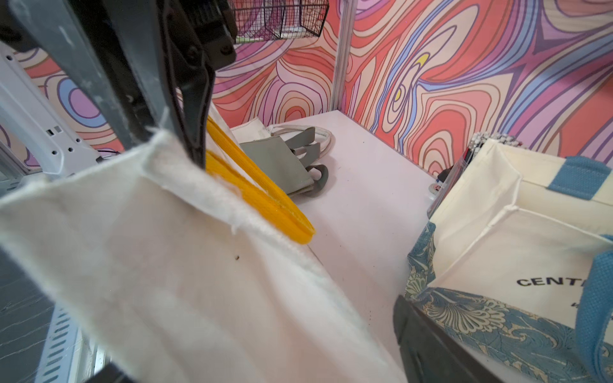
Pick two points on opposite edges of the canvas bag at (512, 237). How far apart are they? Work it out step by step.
Real span ≈ 27.6 cm
Opposite edges: (494, 358), (526, 150)
Span in pixels = √((526 - 494)² + (358 - 150)²) = 210 px
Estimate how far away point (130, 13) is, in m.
0.08
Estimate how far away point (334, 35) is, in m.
0.76
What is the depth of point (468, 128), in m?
0.52
